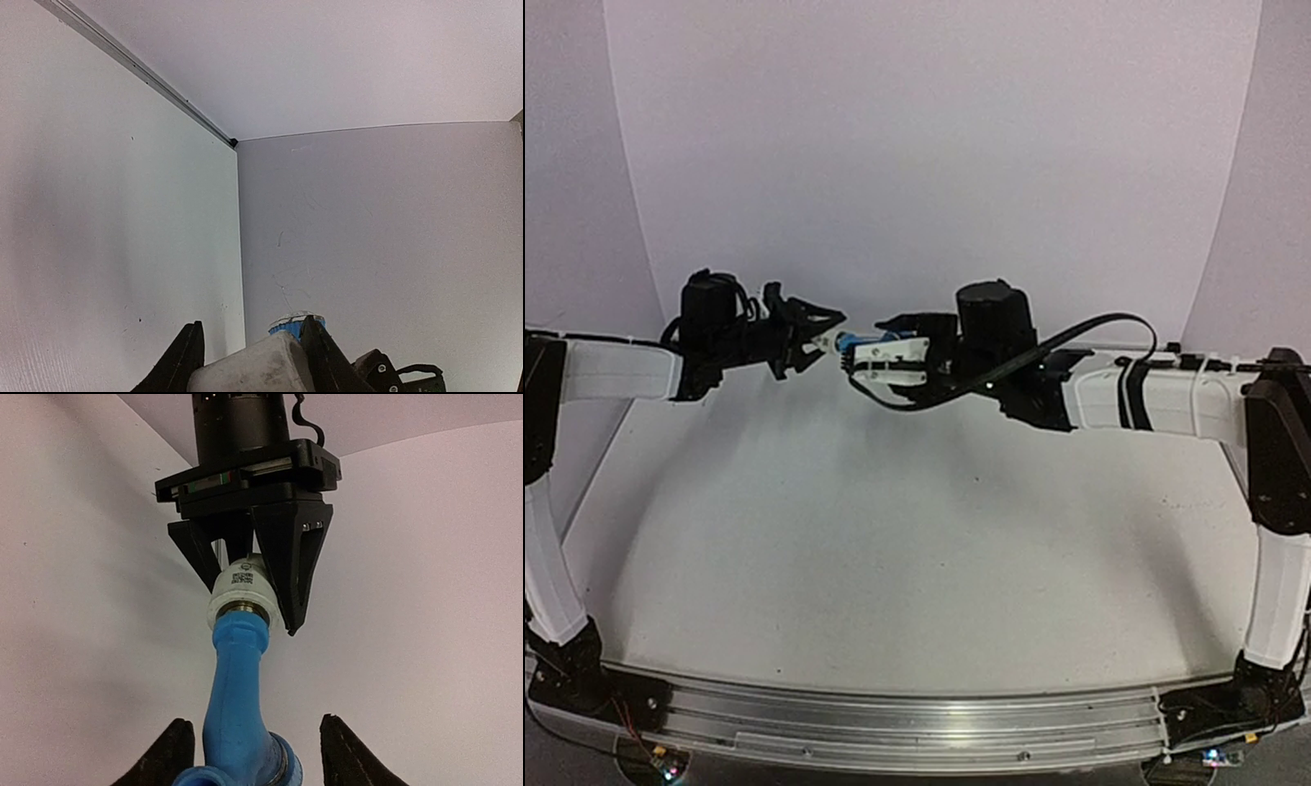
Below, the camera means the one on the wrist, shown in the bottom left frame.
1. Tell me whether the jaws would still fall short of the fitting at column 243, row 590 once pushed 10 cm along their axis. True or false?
false
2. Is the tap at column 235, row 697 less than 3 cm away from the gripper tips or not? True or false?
true
